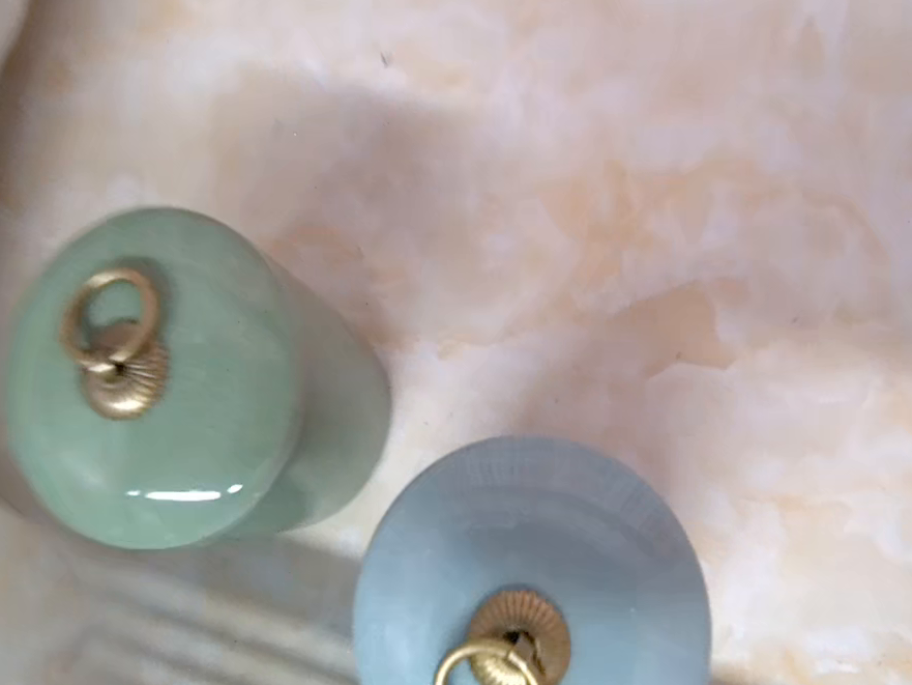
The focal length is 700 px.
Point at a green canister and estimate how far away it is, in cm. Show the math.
Pixel: (198, 391)
Edge pixels: (78, 532), (288, 274)
Span in pixels = √((288 − 78)² + (532 − 274)²) = 333 px
Actual span ≈ 7.9 cm
Distance = focal length × actual span ÷ span in pixels = 700 × 7.9 ÷ 333 = 16.6 cm
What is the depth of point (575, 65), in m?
0.253
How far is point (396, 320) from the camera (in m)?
0.254
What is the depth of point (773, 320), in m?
0.236
